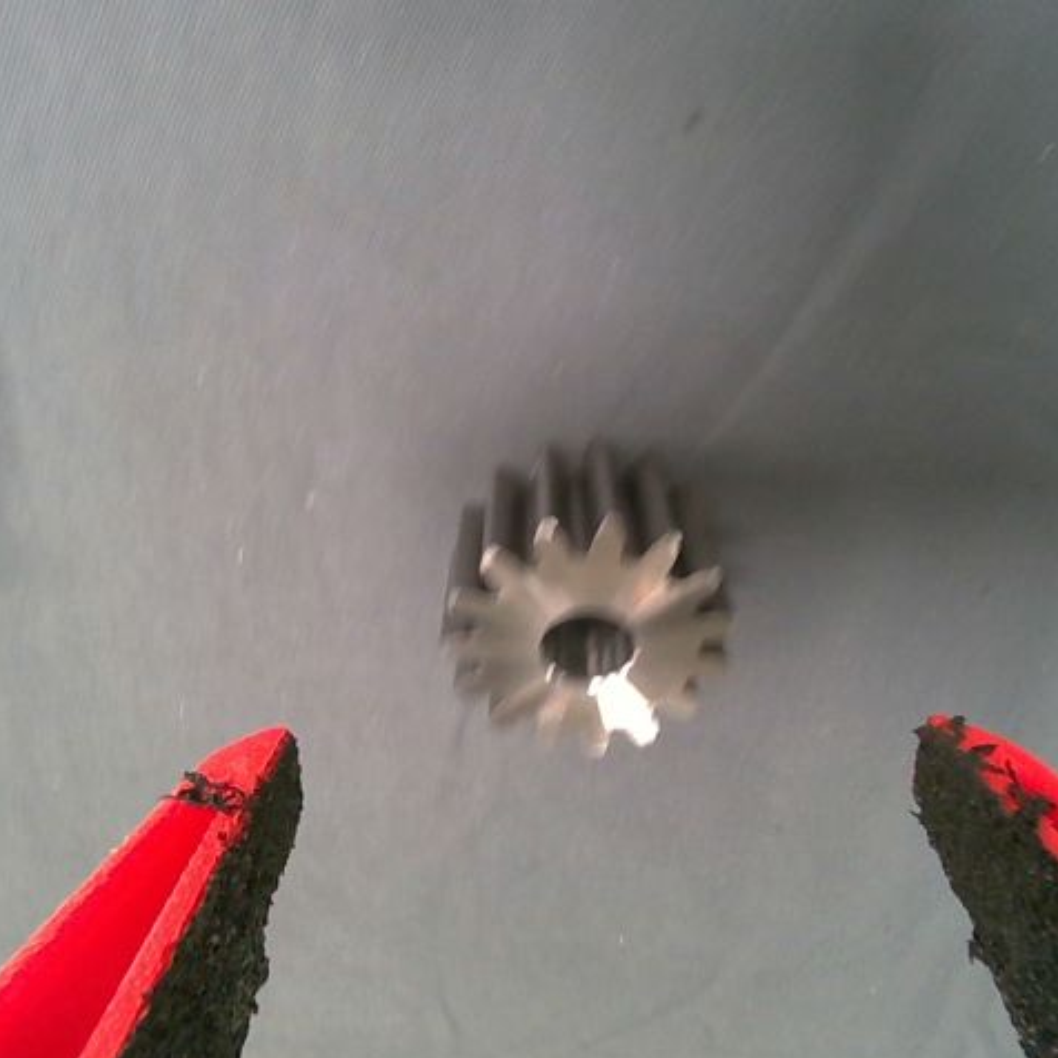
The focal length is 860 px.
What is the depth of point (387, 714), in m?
0.194
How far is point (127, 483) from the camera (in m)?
0.162
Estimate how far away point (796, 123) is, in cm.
13.1
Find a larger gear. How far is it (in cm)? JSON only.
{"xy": [587, 603], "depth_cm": 14.1}
